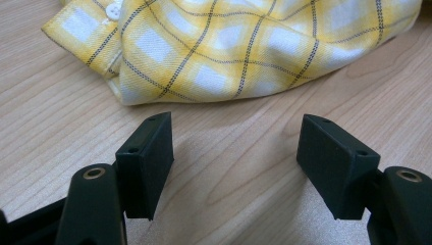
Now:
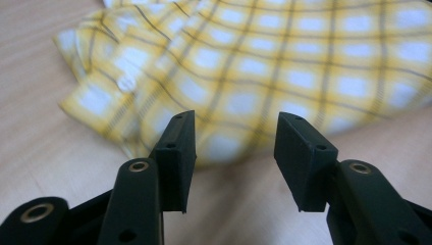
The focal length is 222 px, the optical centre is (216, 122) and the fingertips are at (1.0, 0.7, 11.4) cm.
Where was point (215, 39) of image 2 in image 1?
out of view
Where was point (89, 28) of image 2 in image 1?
out of view
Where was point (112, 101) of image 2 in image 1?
[99, 28]
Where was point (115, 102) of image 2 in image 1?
[103, 29]
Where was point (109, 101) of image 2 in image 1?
[96, 27]
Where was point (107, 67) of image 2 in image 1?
out of view
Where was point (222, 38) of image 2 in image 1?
out of view
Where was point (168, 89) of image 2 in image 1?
[154, 10]
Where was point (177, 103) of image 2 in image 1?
[165, 29]
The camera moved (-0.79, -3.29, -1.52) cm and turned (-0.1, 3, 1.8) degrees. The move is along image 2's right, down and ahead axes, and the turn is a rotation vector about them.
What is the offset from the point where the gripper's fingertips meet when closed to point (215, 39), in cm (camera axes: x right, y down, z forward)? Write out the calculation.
In image 1: out of view, so can't triangulate
Depth ≈ 17.1 cm
Right of the camera = (x − centre x) × depth / focal length = (215 − 216) × 17.1 / 222 = -0.1 cm
Down from the camera = (y − centre y) × depth / focal length = (39 − 122) × 17.1 / 222 = -6.4 cm
Offset = (right, down, depth) − fingertips = (-0.1, -6.4, 17.1) − (1.0, 0.7, 11.4) = (-1.1, -7.1, 5.7) cm
Is that point where the fingertips would close? no
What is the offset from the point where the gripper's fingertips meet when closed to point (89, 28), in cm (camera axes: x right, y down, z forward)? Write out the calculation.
In image 1: out of view, so can't triangulate
Depth ≈ 14.9 cm
Right of the camera = (x − centre x) × depth / focal length = (89 − 216) × 14.9 / 222 = -8.5 cm
Down from the camera = (y − centre y) × depth / focal length = (28 − 122) × 14.9 / 222 = -6.3 cm
Offset = (right, down, depth) − fingertips = (-8.5, -6.3, 14.9) − (1.0, 0.7, 11.4) = (-9.5, -7.0, 3.5) cm
Is that point where the fingertips would close? no
